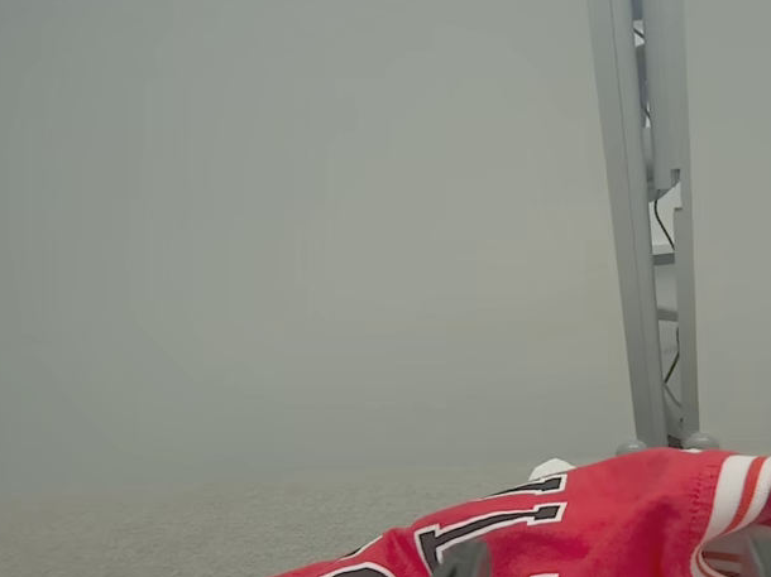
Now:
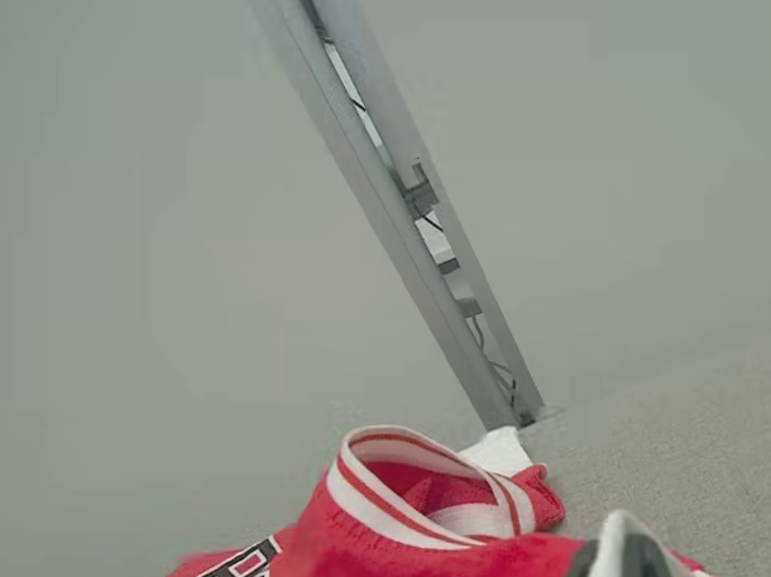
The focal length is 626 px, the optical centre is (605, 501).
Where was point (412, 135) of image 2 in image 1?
[682, 144]
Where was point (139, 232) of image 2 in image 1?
[400, 149]
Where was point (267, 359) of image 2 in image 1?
[465, 300]
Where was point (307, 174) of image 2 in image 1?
[571, 145]
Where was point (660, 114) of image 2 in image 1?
out of view
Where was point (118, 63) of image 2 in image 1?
out of view
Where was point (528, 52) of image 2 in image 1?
out of view
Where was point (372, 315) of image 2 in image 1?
[575, 292]
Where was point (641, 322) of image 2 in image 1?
out of view
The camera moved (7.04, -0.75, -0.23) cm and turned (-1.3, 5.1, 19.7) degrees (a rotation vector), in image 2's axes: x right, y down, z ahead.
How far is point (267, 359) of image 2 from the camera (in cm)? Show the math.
Match in image 1: (465, 300)
Lens distortion: small
Without the rotation = (465, 300) rotated by (1.3, -5.1, -19.7) degrees = (340, 349)
Disparity in x = 340 − 267 = 73 px
Pixels from centre = 340 − 605 = -265 px
Depth = (focal length × move right − pixels from centre × move ahead) ÷ disparity = (626 × 7.04 − (-265) × (-0.23)) ÷ 73 = (4407.04 − 60.95) ÷ 73 = 4346.09 ÷ 73 = 59.5 cm
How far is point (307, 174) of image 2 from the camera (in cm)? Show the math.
Match in image 1: (571, 145)
Lens distortion: small
Without the rotation = (571, 145) rotated by (1.3, -5.1, -19.7) degrees = (390, 163)
Disparity in x = 390 − 307 = 83 px
Pixels from centre = 390 − 605 = -215 px
Depth = (focal length × move right − pixels from centre × move ahead) ÷ disparity = (626 × 7.04 − (-215) × (-0.23)) ÷ 83 = (4407.04 − 49.45) ÷ 83 = 4357.59 ÷ 83 = 52.5 cm
